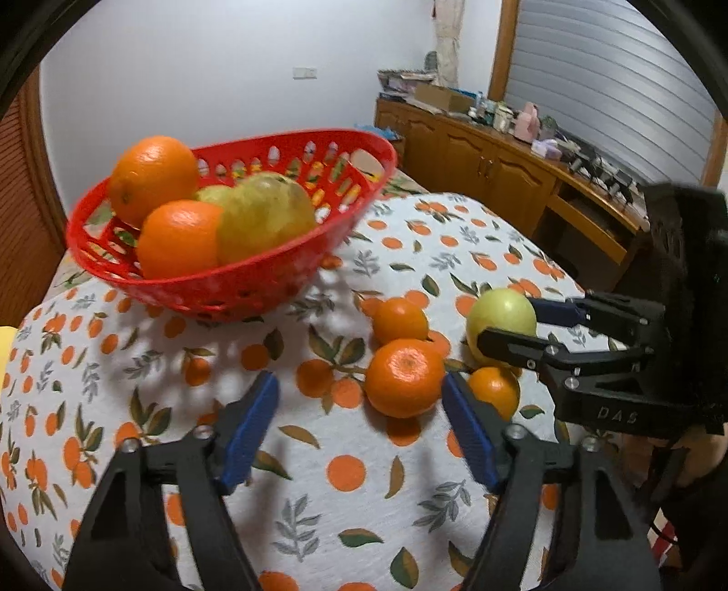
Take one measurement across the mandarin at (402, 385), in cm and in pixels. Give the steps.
Real size ≈ 4.5 cm
Edges: (396, 418), (412, 338)
Apparent size = √((412 - 396)² + (418 - 338)²) = 82 px
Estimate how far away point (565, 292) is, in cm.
25.3
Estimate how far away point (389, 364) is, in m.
0.14
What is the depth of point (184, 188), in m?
0.17
